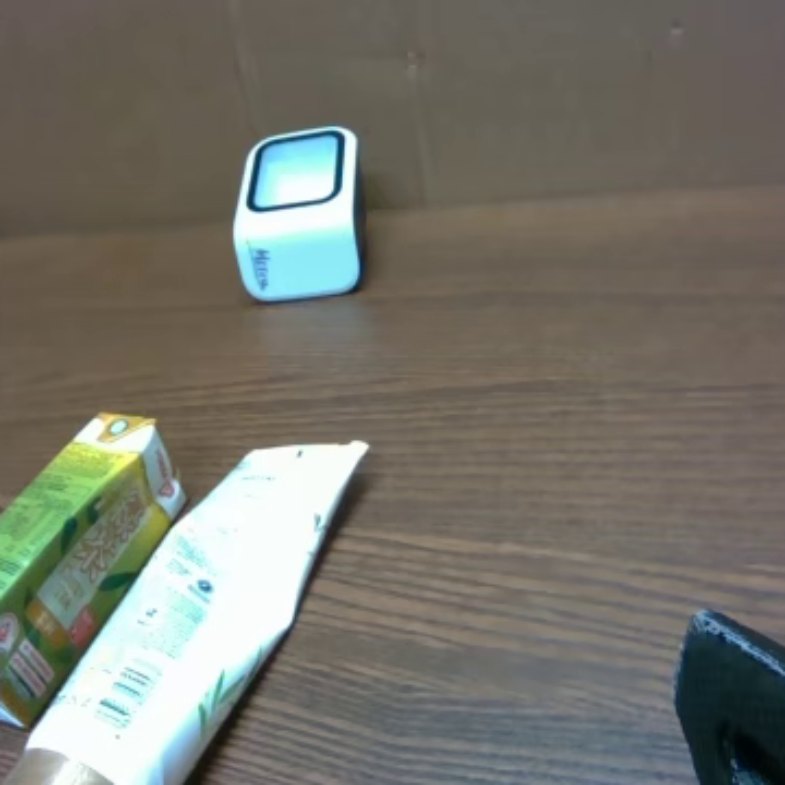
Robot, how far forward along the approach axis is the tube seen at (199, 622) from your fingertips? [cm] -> ~13.8 cm
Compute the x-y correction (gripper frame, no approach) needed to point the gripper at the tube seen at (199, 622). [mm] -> 52 mm left / 123 mm down
